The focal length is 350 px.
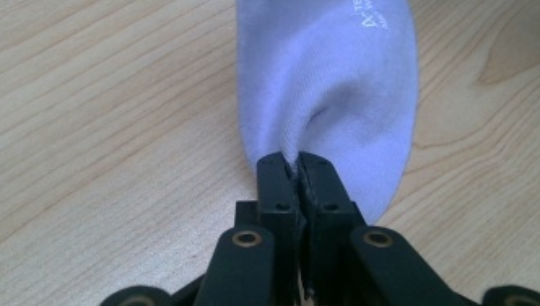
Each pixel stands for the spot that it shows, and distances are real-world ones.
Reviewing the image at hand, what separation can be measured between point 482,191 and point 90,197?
138mm

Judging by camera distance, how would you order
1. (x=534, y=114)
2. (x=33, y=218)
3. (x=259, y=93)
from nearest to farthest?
(x=259, y=93)
(x=33, y=218)
(x=534, y=114)

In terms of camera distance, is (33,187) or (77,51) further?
(77,51)

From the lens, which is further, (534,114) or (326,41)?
(534,114)

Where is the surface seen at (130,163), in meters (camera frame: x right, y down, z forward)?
(-0.050, 0.004, 0.126)

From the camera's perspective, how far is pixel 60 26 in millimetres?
149

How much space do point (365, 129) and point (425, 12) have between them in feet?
0.30

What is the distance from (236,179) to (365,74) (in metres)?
0.06

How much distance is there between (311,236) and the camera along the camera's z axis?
7.5 centimetres

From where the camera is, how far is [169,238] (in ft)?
0.38

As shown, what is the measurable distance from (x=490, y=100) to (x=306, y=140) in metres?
0.09

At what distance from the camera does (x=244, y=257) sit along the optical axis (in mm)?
64

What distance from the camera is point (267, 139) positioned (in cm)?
9.3

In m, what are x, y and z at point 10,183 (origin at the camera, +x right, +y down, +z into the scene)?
(-0.092, 0.011, 0.120)

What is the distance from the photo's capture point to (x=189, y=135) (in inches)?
5.15

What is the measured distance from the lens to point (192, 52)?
5.76 inches

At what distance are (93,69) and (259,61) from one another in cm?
8.3

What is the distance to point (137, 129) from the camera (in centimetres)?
13.1

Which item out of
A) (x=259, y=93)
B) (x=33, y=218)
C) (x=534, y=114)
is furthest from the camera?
(x=534, y=114)

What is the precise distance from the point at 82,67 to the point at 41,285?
84 millimetres

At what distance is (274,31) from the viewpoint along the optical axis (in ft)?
0.32

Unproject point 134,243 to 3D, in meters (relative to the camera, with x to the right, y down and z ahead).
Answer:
(-0.045, 0.030, 0.114)
